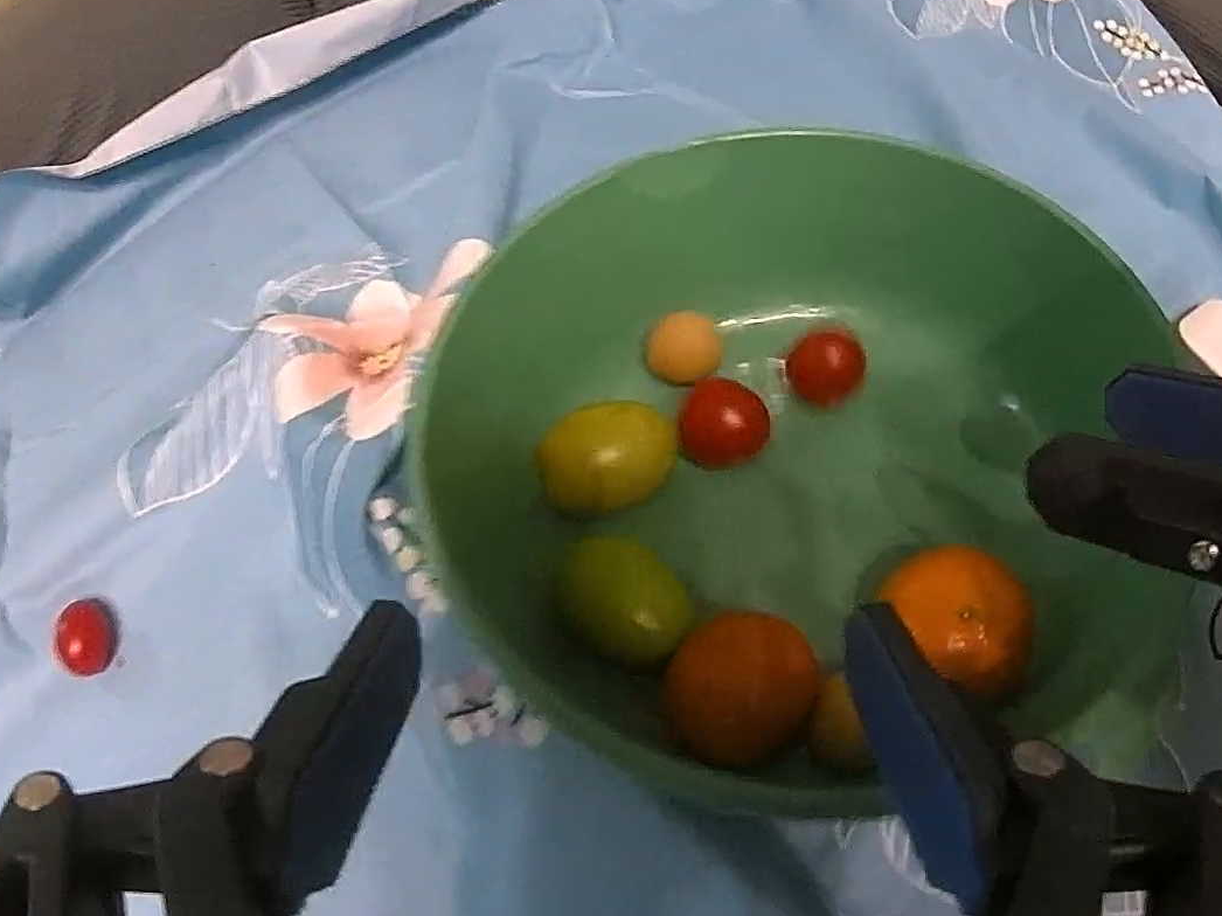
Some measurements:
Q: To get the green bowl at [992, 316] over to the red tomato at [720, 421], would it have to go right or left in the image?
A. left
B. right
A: A
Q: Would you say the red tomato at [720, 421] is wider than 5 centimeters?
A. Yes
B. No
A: B
